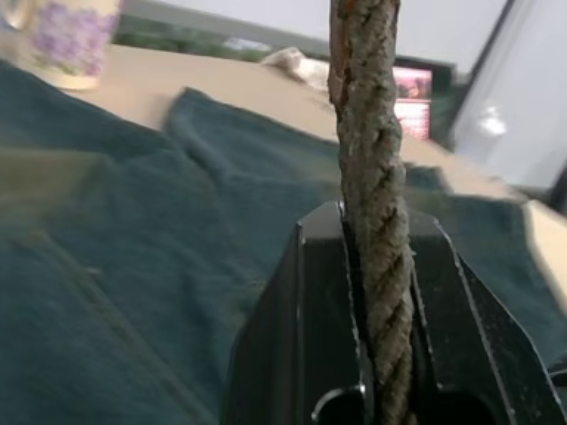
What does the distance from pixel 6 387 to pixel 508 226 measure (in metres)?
0.391

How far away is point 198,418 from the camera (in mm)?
217

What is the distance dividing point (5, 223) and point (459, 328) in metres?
0.257

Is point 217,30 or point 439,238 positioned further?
point 217,30

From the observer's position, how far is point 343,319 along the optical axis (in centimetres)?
6.2

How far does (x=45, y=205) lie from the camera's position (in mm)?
295

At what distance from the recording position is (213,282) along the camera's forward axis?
11.24 inches

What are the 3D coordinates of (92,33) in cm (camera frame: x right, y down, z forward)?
(-14.7, -13.8, 44.6)

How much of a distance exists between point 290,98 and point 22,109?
362 millimetres

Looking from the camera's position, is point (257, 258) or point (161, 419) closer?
point (161, 419)

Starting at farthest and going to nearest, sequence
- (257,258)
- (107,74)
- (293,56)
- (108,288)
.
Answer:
(293,56), (107,74), (257,258), (108,288)

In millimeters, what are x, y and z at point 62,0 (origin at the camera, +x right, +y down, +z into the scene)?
(-162, -156, 425)

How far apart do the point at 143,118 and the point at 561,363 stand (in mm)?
343

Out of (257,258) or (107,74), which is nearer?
(257,258)

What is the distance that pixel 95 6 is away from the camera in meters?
0.437

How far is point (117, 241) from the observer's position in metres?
0.292

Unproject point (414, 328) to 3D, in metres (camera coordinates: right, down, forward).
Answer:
(0.014, 0.012, 0.063)

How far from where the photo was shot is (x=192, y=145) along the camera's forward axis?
1.335ft

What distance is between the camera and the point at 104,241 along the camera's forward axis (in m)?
0.289

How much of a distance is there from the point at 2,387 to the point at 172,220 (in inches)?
5.32

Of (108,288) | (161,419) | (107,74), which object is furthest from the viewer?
(107,74)

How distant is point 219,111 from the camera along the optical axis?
1.686 ft
